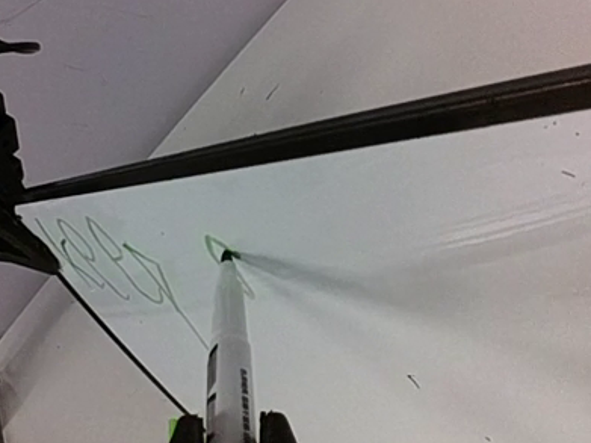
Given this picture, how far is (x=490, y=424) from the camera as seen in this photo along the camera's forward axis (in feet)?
0.466

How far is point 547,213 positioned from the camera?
8.6 cm

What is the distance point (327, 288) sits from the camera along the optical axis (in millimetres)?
134

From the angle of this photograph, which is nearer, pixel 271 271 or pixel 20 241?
pixel 271 271

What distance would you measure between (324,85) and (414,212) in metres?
0.461

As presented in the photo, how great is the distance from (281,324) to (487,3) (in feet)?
1.394

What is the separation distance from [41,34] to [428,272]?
2.099 feet

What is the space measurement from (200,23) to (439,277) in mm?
678

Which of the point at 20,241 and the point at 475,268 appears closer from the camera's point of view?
the point at 475,268

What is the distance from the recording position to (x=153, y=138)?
718mm

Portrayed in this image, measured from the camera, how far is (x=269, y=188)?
0.117 m

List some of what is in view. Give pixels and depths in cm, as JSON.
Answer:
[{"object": "marker", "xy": [230, 359], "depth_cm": 11.2}]

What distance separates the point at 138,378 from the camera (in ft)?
1.434

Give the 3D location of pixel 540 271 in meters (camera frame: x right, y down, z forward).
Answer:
(0.048, 0.010, 0.095)

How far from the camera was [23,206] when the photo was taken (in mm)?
217

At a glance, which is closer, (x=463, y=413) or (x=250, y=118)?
(x=463, y=413)

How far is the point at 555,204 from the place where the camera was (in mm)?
84

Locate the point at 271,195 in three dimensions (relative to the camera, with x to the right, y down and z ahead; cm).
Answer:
(-0.6, -0.6, 11.9)
